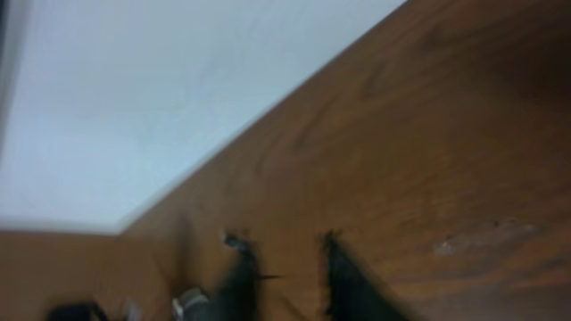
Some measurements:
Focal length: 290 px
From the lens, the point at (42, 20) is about 34 centimetres away.
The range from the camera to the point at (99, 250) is 100 centimetres.
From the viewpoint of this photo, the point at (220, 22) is 37 centimetres away.
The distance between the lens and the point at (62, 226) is 92 centimetres.
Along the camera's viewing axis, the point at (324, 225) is 39 centimetres out.
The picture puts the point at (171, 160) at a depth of 65 centimetres.
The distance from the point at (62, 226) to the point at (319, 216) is 93 centimetres.
